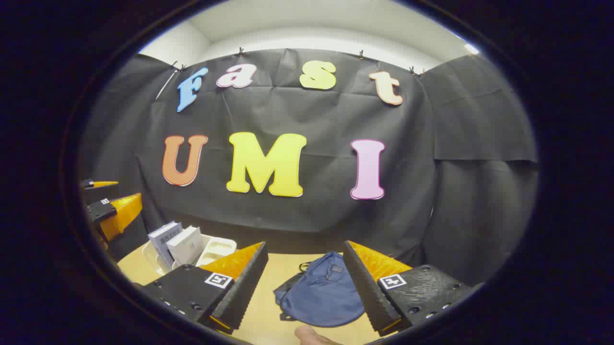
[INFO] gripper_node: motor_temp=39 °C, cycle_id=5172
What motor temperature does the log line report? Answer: The log line reports a motor temperature of 39 °C.
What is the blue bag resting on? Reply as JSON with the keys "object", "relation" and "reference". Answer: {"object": "blue bag", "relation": "on", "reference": "table"}
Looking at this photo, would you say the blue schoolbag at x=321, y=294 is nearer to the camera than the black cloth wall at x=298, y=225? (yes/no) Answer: yes
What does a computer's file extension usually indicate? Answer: The file's type or format
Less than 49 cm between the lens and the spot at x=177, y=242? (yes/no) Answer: yes
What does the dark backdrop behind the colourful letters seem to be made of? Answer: Black fabric
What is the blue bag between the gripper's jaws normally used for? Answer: It is normally used for carrying belongings.
